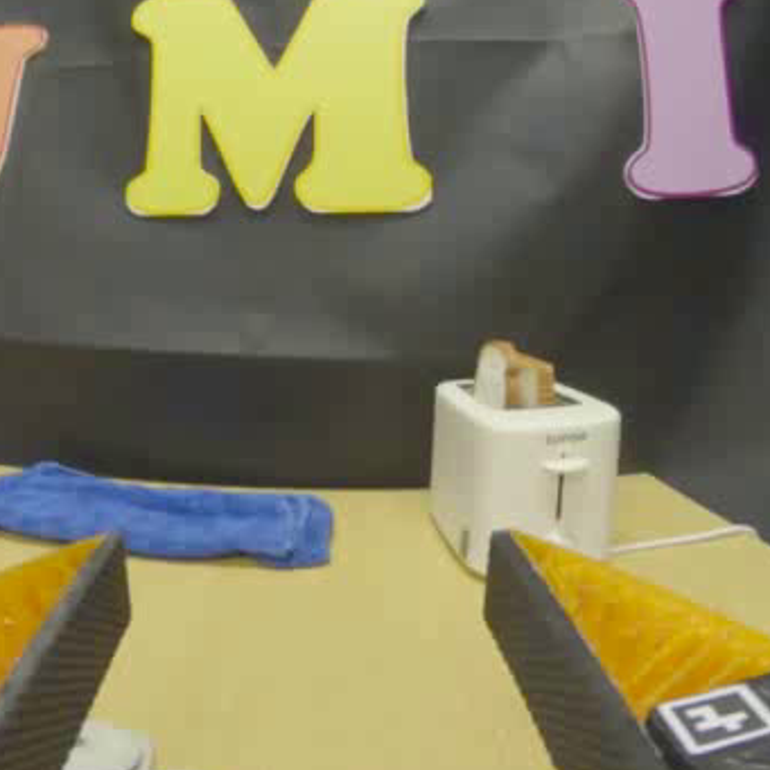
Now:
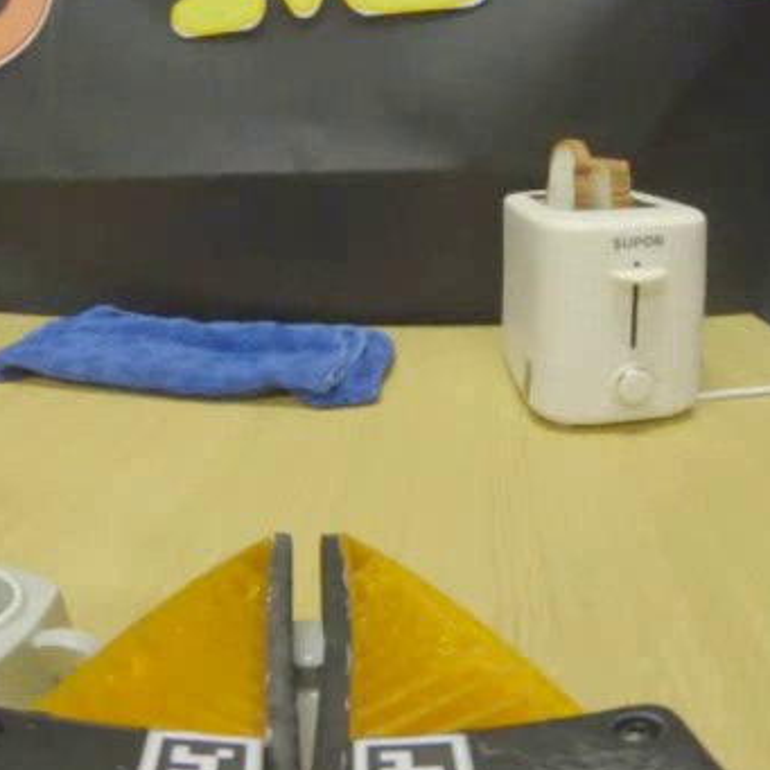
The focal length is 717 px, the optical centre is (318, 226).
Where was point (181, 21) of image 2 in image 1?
[135, 199]
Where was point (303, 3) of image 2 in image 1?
[256, 195]
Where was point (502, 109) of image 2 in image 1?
[436, 305]
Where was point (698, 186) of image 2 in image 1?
[609, 367]
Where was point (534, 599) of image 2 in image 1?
[502, 729]
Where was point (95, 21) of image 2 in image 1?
[49, 184]
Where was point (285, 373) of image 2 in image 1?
[244, 539]
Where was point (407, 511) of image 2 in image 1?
[381, 665]
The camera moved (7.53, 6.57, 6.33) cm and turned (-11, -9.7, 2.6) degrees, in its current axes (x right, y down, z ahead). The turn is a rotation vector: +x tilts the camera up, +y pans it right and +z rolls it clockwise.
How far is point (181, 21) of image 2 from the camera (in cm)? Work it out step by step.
Same point in image 1: (135, 199)
Lens distortion: too large to triangulate
Depth: about 79.3 cm
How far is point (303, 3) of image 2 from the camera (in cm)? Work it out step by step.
Same point in image 1: (256, 195)
Lens distortion: too large to triangulate
Depth: about 73.4 cm
